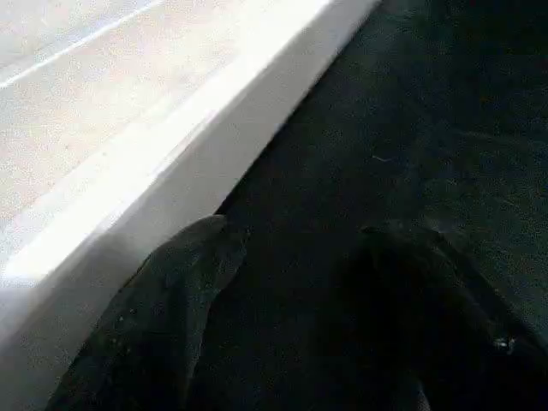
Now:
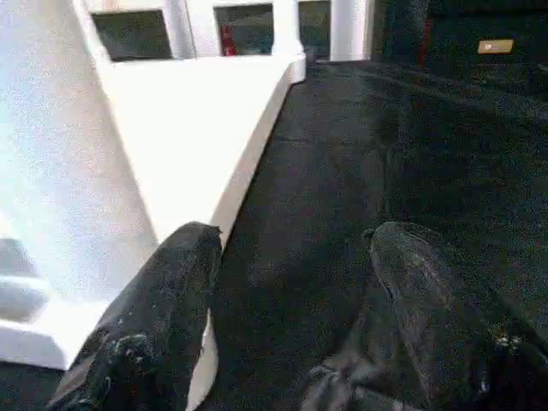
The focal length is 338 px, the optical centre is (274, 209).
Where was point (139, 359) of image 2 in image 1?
on the gripper
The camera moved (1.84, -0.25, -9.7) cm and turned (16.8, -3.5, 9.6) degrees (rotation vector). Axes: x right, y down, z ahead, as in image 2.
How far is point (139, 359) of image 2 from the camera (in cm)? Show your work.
In image 1: it moves with the camera, so can't triangulate
Depth ≈ 5.8 cm
